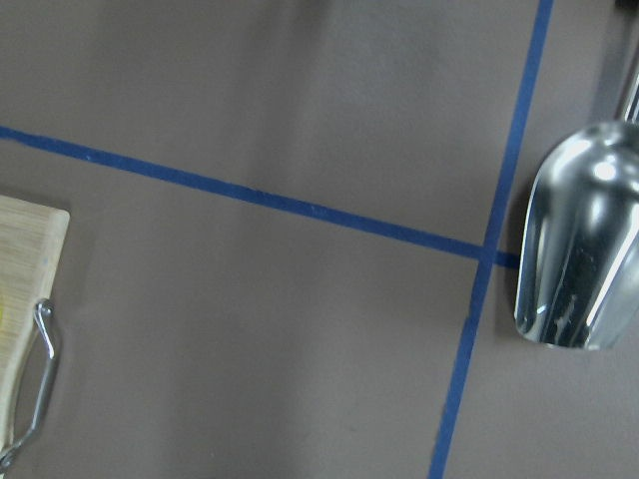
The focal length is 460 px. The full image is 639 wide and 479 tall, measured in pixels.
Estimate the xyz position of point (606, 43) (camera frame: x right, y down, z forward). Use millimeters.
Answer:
(205, -140, 329)

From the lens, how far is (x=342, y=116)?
32.7cm

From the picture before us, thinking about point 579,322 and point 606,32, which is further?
point 606,32

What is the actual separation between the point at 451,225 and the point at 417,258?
34 mm

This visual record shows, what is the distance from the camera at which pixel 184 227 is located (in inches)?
12.78

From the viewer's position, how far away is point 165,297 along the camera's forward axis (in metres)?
0.323

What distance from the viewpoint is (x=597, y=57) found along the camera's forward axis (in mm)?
329

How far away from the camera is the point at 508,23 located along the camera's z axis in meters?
0.330

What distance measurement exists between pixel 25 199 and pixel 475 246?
12.56 inches

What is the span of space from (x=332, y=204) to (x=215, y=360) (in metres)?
0.137

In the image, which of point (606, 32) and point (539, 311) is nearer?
point (539, 311)

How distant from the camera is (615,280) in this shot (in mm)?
297

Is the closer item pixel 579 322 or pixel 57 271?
pixel 579 322

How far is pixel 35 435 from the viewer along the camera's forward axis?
0.319 metres

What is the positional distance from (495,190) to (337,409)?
0.189 m

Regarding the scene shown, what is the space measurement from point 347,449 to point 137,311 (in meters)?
0.175

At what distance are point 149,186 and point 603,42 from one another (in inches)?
13.37

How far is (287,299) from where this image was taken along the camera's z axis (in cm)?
32.3

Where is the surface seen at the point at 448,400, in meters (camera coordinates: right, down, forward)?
(0.089, 0.113, 0.319)

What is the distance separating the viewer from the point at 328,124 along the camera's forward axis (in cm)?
32.7

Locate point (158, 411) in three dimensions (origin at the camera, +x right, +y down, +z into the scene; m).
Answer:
(-0.113, 0.121, 0.320)
